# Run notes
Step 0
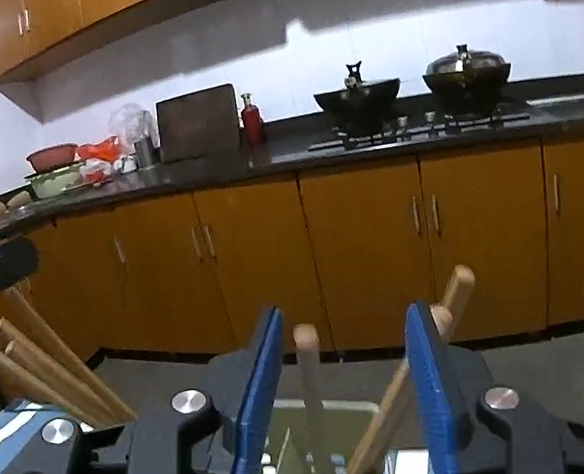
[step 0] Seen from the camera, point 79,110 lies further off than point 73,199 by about 0.5 metres.
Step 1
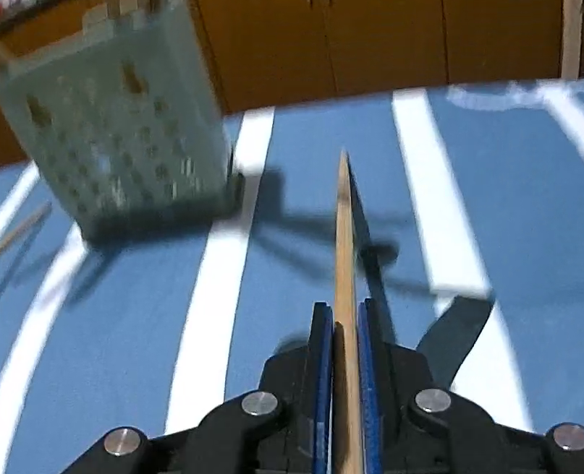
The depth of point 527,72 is 1.3 metres.
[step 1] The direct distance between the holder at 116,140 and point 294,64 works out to 1.3 metres.
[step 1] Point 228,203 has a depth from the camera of 0.3 metres.
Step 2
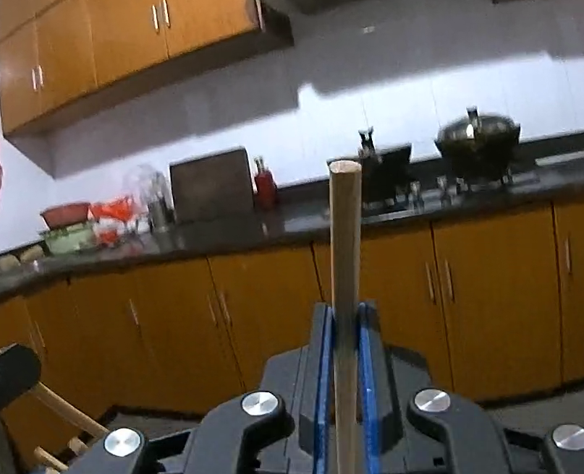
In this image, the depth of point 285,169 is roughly 2.0 metres.
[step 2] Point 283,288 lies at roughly 1.5 metres from the camera.
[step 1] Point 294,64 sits 1.4 metres from the camera.
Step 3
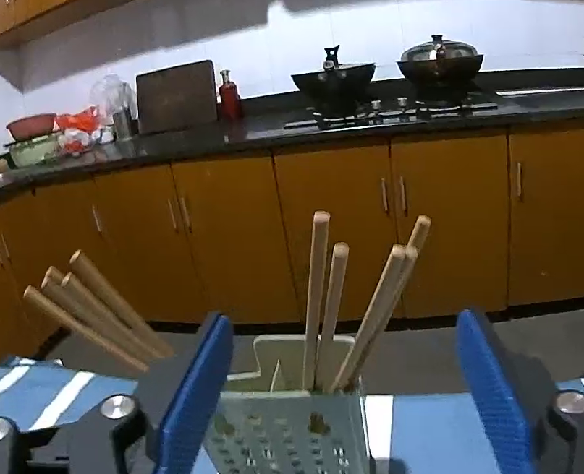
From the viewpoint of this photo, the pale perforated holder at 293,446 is 0.3 metres away.
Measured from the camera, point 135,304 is 1.9 metres away.
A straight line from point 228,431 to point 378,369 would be 1.2 metres long.
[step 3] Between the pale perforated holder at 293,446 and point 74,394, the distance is 0.4 metres.
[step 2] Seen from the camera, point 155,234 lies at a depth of 2.1 metres.
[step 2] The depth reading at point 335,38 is 1.8 metres.
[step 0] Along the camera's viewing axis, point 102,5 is 1.6 metres out.
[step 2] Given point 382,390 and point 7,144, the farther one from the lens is point 7,144.
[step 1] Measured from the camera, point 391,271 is 0.2 metres away.
